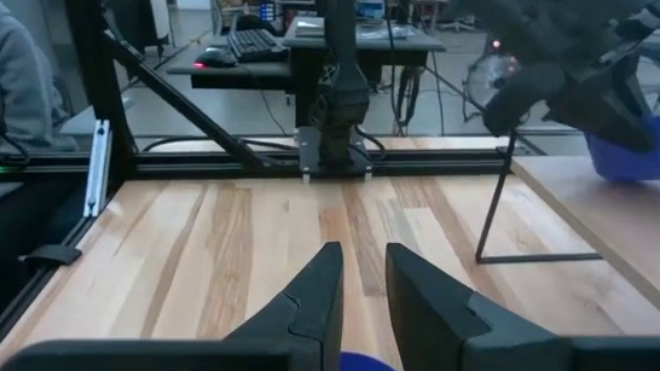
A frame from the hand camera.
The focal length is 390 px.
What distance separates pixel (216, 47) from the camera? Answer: 120 centimetres.
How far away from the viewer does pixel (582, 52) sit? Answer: 29 centimetres.
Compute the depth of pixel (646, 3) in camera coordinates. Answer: 27 centimetres.
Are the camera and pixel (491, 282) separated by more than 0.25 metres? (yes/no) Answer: Yes.
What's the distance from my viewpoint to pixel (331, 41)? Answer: 58 centimetres.
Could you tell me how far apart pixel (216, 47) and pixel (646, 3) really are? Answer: 112 centimetres.
